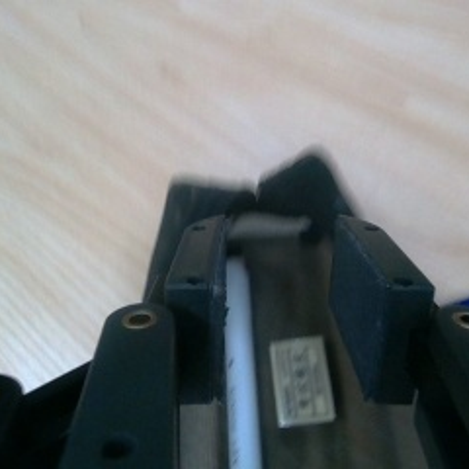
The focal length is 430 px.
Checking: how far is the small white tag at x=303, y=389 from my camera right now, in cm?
18.0 cm
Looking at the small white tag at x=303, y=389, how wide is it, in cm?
2.3 cm
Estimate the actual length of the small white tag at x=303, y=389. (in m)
0.035 m
